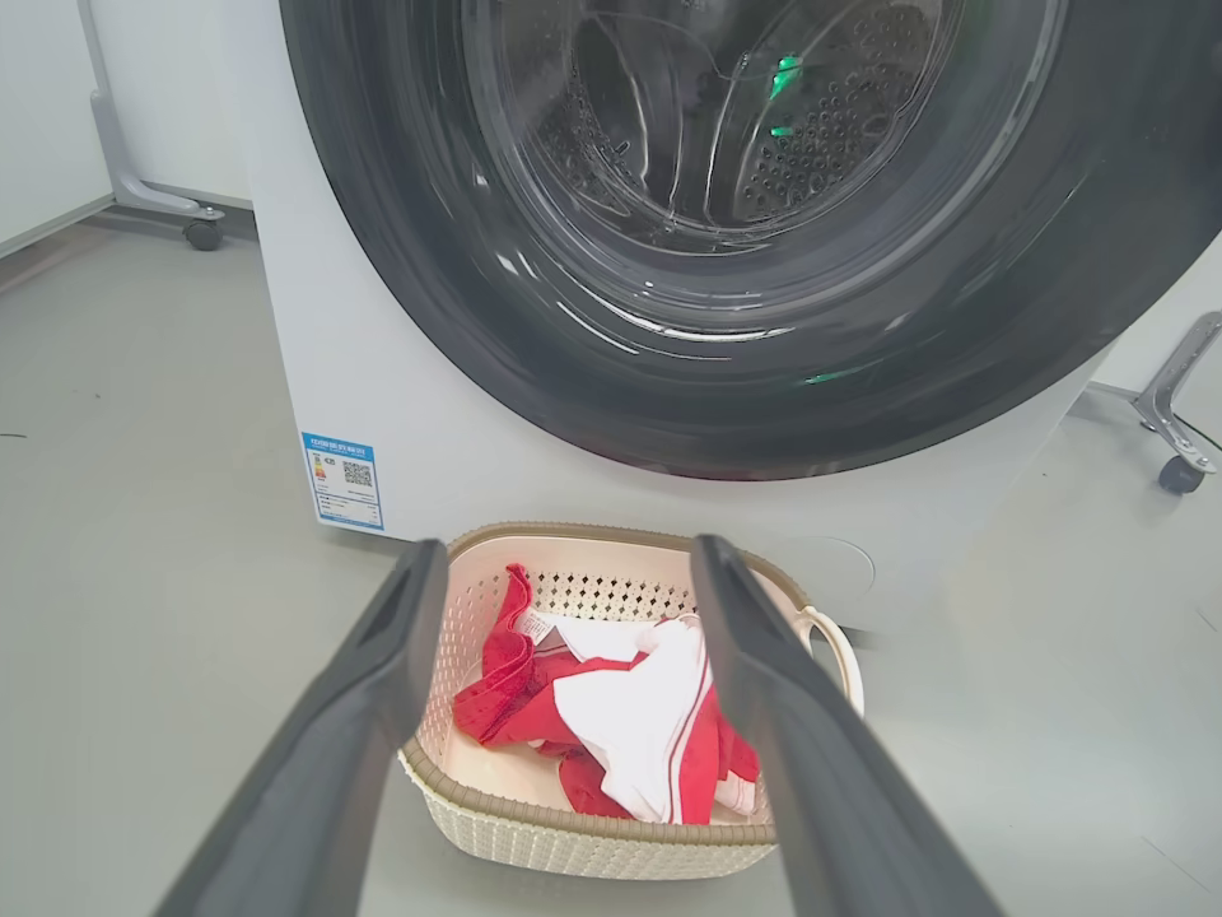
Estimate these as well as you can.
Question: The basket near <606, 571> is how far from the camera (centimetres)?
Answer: About 46.3 cm.

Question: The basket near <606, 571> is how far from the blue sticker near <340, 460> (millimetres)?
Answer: About 227 mm.

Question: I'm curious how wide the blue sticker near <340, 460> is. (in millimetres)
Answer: About 56 mm.

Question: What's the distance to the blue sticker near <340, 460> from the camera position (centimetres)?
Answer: About 49.6 cm.

